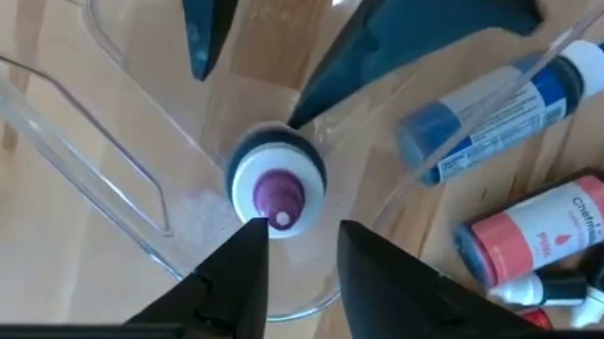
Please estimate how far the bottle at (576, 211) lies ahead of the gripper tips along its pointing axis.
about 8.0 cm

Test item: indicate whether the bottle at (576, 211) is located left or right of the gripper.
right

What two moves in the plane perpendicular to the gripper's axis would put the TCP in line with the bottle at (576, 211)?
right 13.0 cm / down 3.1 cm

